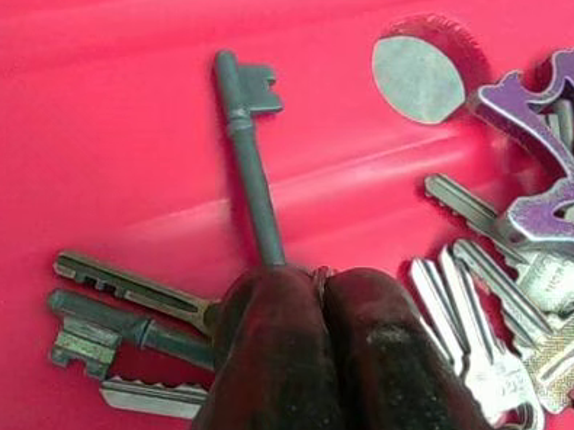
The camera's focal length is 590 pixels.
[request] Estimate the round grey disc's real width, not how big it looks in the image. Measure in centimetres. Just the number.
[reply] 2.5
